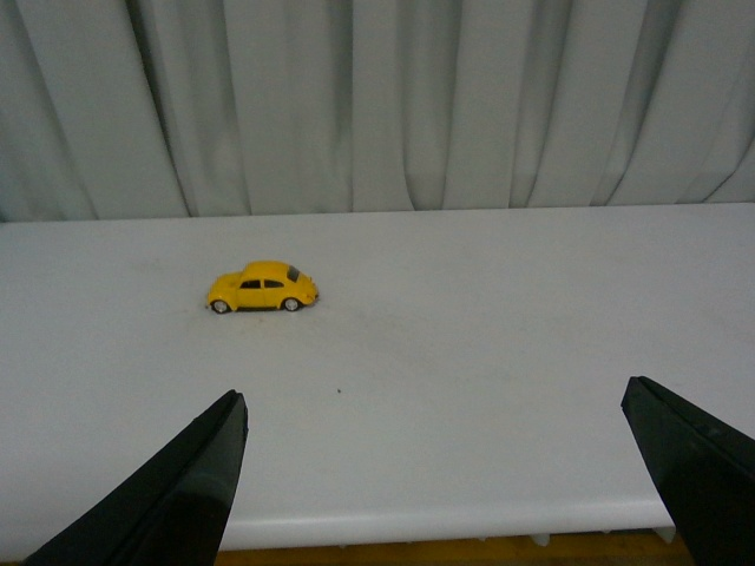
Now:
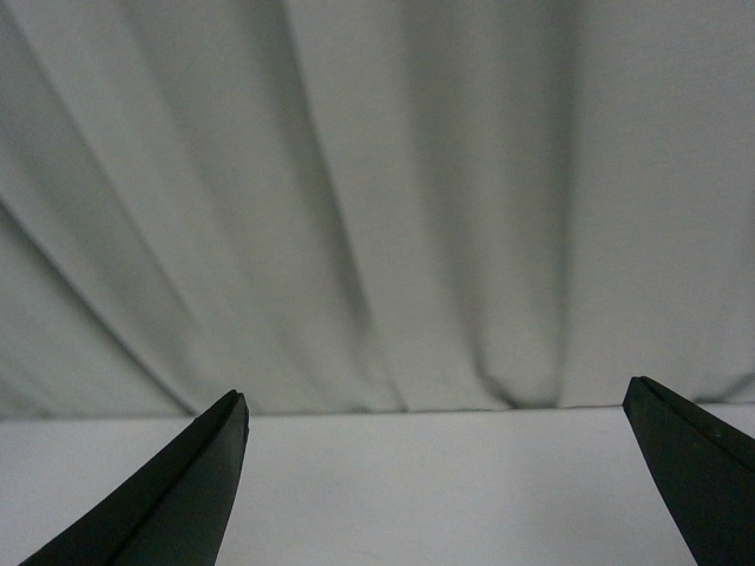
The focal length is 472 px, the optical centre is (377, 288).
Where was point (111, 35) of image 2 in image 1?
out of view
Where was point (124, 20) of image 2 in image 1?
out of view
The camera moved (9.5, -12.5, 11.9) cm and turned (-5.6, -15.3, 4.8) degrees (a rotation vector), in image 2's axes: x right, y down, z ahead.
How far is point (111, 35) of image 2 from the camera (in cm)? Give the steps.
In image 1: out of view, so can't triangulate
Depth by eye ≈ 21.9 cm
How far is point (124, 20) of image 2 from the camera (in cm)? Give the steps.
In image 1: out of view, so can't triangulate
Depth by eye ≈ 21.5 cm
